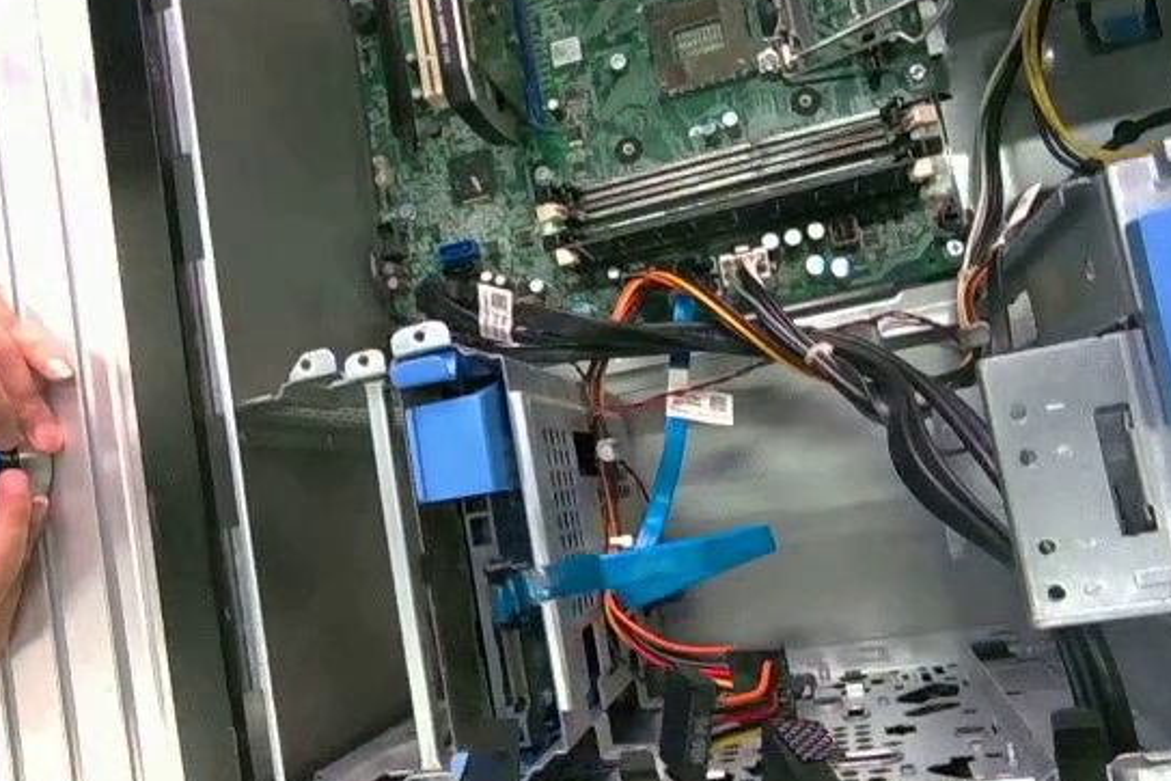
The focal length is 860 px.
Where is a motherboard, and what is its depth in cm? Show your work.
Location: (617, 87)
Endpoints: (365, 109), (936, 96)
Span in pixels = √((936 − 365)² + (109 − 96)²) = 571 px
Real span ≈ 25.4 cm
Distance = focal length × real span / span in pixels = 860 × 25.4 / 571 = 38.3 cm
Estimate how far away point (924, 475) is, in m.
0.235
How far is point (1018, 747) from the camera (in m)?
0.226
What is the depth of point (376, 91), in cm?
40.4
